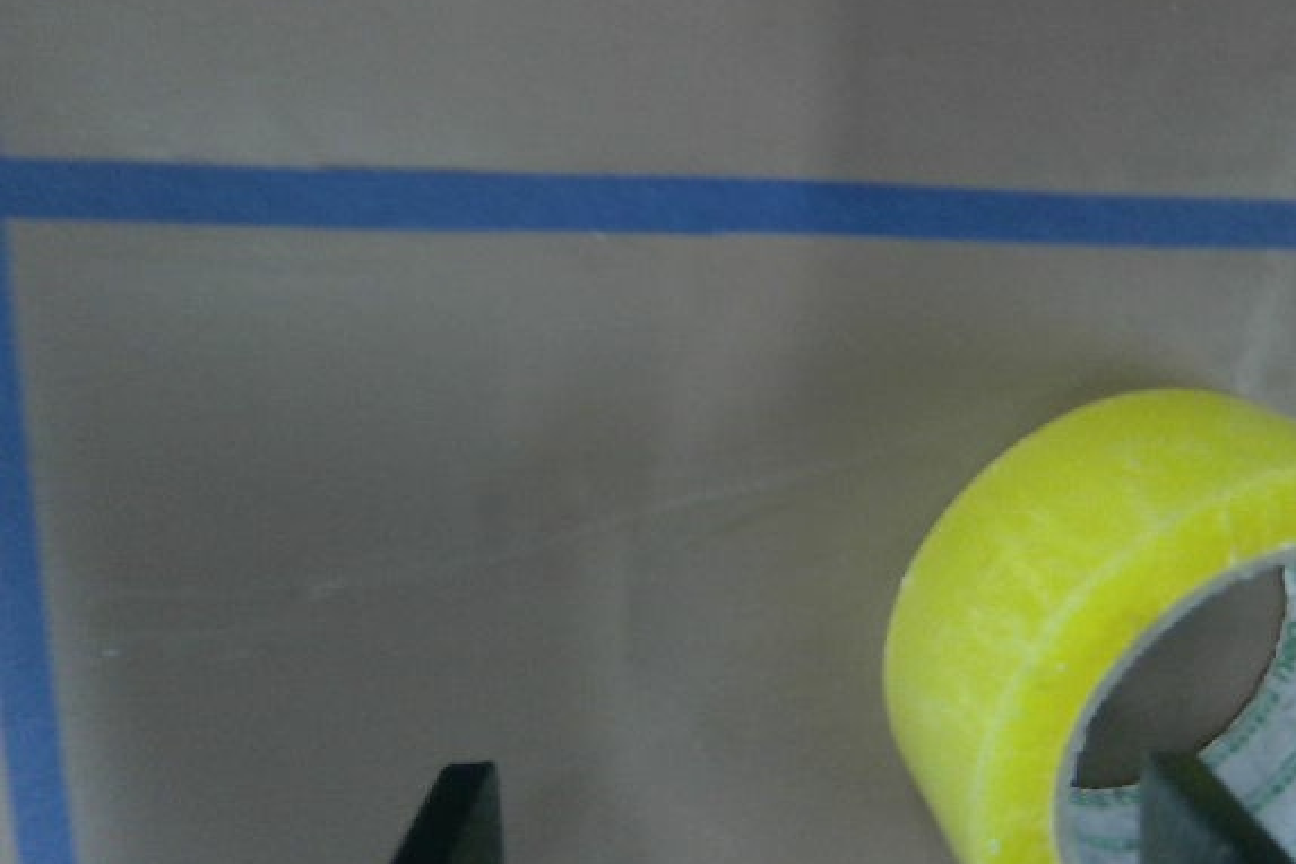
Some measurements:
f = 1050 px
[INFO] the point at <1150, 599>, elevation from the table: 50mm
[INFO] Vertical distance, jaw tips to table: 55mm
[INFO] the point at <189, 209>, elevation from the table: 0mm
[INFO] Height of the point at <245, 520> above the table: 0mm
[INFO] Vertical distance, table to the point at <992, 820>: 47mm
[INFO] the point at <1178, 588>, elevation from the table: 50mm
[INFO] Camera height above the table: 190mm
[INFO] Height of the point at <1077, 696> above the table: 49mm
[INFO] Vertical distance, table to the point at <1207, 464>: 37mm
